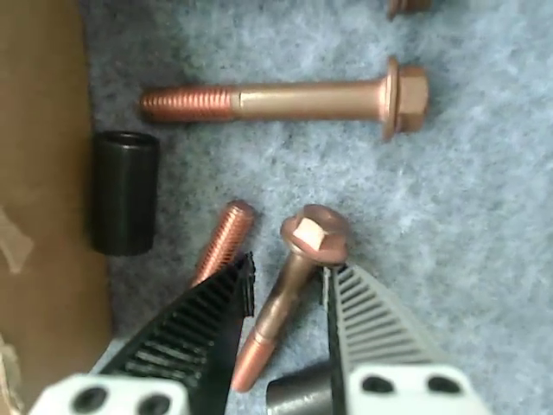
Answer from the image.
What distance separates the loose sleeve @ 125,193 from the camera?
A) 65 mm
B) 111 mm
C) 38 mm
B) 111 mm
How far is the spot at 483,379 from me, looking through this camera?
A) 60 mm
B) 28 mm
C) 130 mm
C) 130 mm
how about the bolt @ 294,286, is it farther than 300 mm from the camera
A) Yes
B) No
B) No
Tell me the distance from the camera to the spot at 314,211.
A) 112 mm
B) 161 mm
A) 112 mm
Which is further into the scene, the spot at 300,336 or the spot at 423,134?
A) the spot at 423,134
B) the spot at 300,336
B) the spot at 300,336
how far away is the spot at 193,351 from the camera in this shot
A) 26 mm
B) 48 mm
C) 89 mm
C) 89 mm
Find the distance between the spot at 208,84 and the camera.
A) 193 mm
B) 111 mm
C) 338 mm
D) 590 mm
B) 111 mm
